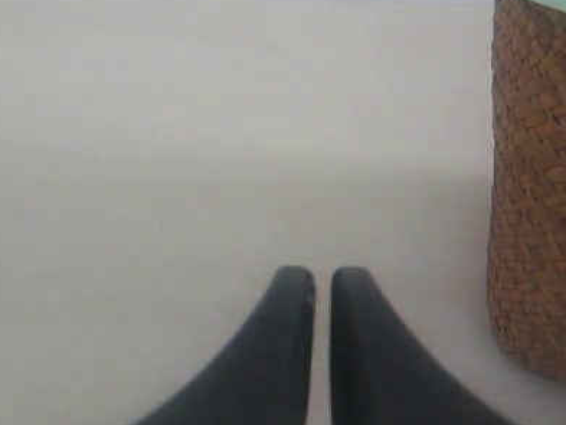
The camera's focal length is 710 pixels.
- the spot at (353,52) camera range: 22.2 inches.
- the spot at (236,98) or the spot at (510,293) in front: The spot at (510,293).
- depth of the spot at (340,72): 21.1 inches.
